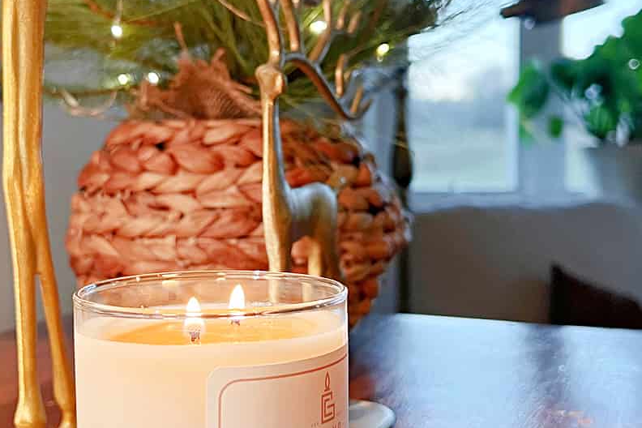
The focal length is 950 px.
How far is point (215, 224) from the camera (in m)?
0.551
